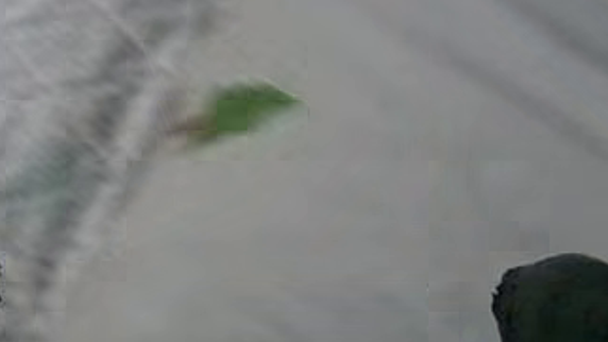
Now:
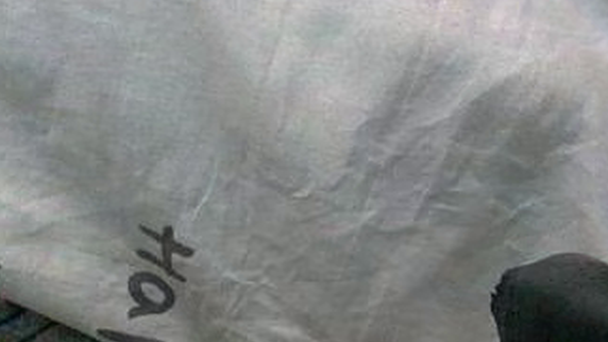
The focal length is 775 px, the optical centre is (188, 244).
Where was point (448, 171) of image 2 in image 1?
out of view
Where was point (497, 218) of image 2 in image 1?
out of view
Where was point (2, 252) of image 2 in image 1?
out of view
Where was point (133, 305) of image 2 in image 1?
out of view
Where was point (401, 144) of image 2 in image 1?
out of view
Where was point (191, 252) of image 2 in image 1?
out of view
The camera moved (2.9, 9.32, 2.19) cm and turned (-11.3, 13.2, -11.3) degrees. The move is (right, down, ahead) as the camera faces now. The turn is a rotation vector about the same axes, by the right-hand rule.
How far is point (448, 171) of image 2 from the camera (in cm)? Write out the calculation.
Same point in image 1: out of view, so can't triangulate
Estimated depth ≈ 18.8 cm
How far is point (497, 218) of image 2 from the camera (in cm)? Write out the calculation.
Same point in image 1: out of view, so can't triangulate
Estimated depth ≈ 19.1 cm
